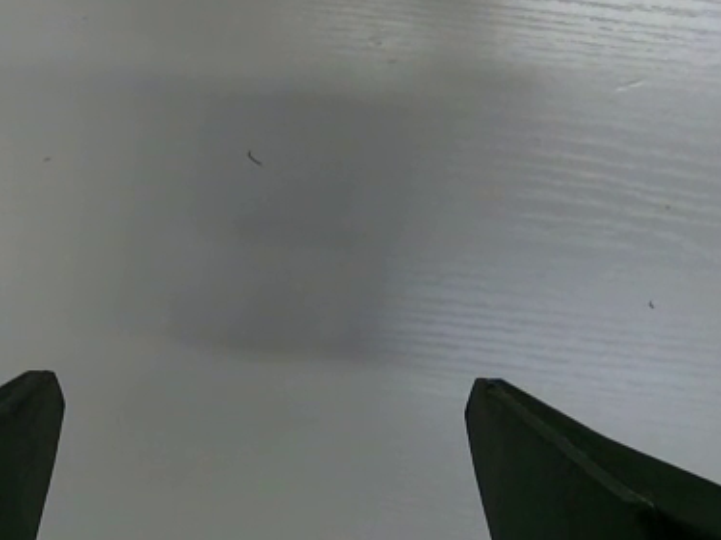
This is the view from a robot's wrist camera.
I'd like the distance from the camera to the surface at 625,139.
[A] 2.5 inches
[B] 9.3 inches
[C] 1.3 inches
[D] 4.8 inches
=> B
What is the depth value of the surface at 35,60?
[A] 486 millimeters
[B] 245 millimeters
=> B
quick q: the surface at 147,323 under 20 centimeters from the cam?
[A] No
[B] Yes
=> A
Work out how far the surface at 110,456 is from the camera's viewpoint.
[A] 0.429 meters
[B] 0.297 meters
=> B
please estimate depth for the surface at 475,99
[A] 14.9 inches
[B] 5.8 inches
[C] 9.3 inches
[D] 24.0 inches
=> C
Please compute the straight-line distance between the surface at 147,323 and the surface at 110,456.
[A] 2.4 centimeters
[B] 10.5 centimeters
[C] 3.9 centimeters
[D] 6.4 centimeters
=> D
